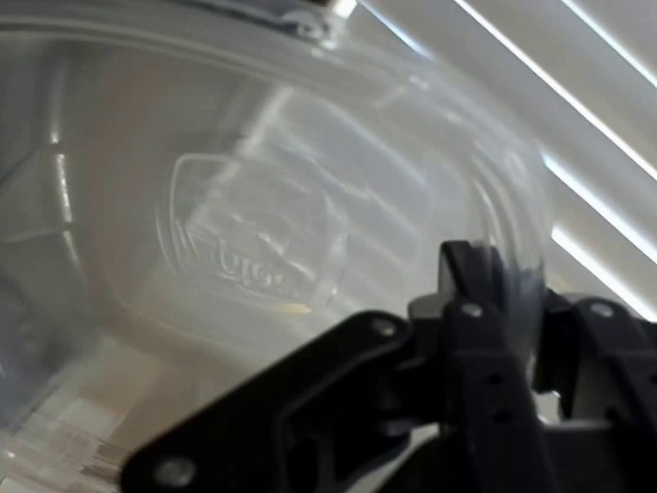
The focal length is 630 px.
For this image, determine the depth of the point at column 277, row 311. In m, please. 0.237 m.
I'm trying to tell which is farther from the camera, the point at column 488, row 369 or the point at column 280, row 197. The point at column 280, row 197.
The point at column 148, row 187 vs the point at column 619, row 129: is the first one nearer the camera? Yes.
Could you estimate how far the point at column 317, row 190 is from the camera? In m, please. 0.213 m.
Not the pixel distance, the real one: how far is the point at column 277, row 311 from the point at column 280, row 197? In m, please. 0.046 m.
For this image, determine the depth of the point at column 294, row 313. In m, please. 0.236 m.
